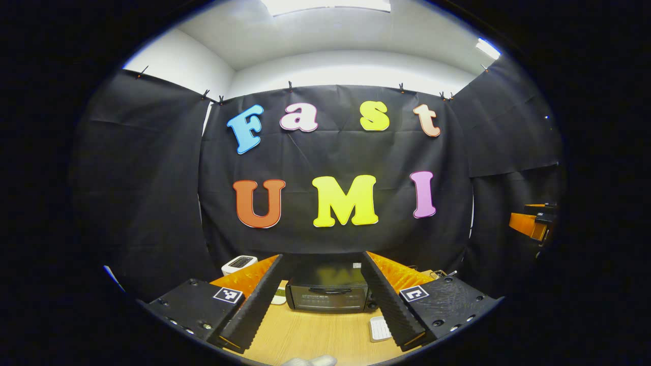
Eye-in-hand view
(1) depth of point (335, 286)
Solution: 42.1 centimetres.
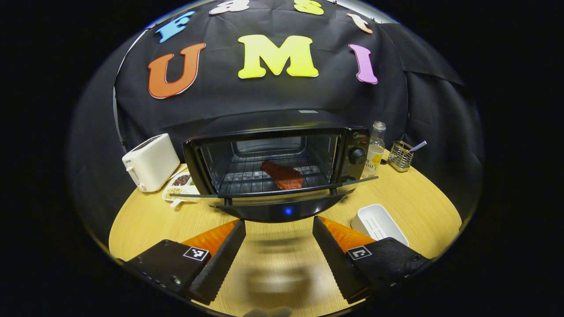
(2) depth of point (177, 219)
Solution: 24.2 centimetres.
